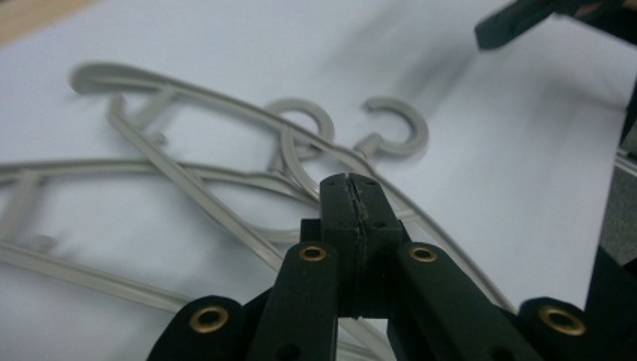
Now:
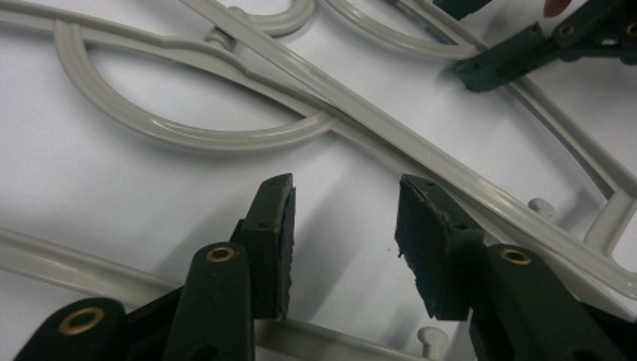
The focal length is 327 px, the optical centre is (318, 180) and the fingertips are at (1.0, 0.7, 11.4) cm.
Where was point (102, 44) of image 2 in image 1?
[211, 178]
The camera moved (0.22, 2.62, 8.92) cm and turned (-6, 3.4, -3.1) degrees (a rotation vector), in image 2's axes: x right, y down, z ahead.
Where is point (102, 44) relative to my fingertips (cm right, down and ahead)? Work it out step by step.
In image 1: (211, 178)
Lens distortion: small
Corrected for the turn = (211, 178) rotated by (6, -3.4, 3.1) degrees = (189, 137)
Parallax in y = 137 - 44 = 93 px
Pixels from centre = 137 - 180 = -43 px
Depth = (focal length * move down - pixels from centre * move ahead) / parallax = (327 * 2.62 - (-43) * 8.92) / 93 = (856.74 - (-383.56)) / 93 = 1240.3 / 93 = 13.3 cm
Right of the camera = (x - centre x) * depth / focal length = (102 - 318) * 13.3 / 327 = -8.8 cm
Down from the camera = (y - centre y) * depth / focal length = (44 - 180) * 13.3 / 327 = -5.5 cm
Offset = (right, down, depth) - fingertips = (-8.8, -5.5, 13.3) - (1.0, 0.7, 11.4) = (-9.8, -6.2, 1.9) cm
Between the fingers? no
